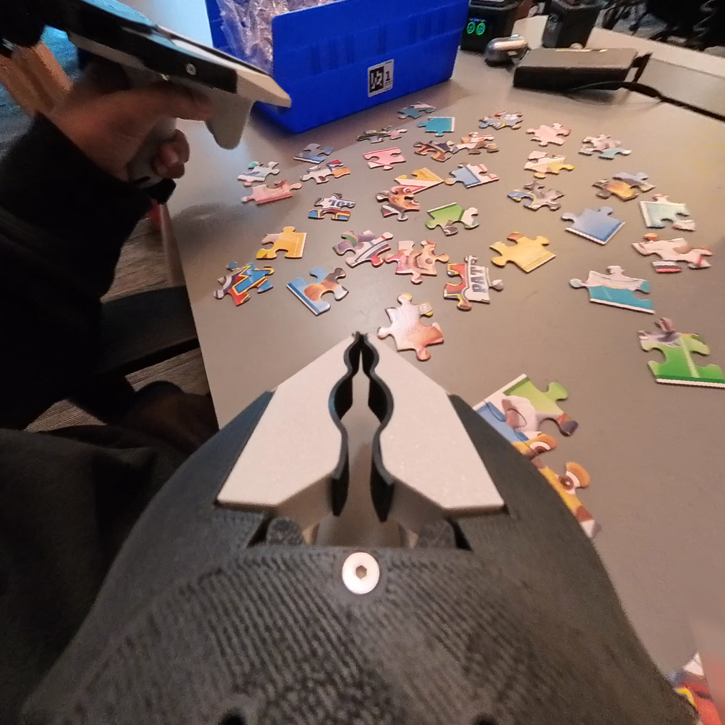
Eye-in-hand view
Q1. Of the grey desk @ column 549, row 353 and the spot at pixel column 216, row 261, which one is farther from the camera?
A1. the spot at pixel column 216, row 261

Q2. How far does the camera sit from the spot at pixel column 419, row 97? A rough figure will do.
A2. 17 inches

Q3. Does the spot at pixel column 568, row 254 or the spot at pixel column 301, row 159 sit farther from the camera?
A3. the spot at pixel column 301, row 159

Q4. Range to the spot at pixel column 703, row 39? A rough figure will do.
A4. 46 inches

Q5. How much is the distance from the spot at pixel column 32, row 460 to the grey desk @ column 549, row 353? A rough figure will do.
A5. 11 inches

